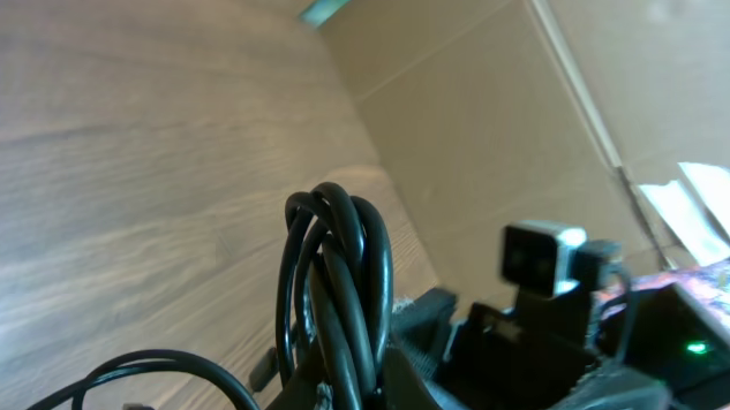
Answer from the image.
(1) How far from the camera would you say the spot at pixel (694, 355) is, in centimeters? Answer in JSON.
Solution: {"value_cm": 23.1}
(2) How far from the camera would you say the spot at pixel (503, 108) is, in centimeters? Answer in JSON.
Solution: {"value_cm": 77.7}
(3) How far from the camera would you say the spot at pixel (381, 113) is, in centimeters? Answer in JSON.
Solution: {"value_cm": 90.1}
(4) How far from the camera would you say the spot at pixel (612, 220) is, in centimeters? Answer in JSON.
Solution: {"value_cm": 73.3}
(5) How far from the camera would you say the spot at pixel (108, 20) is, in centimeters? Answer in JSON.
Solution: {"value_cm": 45.8}
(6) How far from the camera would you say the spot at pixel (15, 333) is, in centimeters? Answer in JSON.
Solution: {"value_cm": 28.4}
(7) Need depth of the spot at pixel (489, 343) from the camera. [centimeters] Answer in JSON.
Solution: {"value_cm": 25.0}
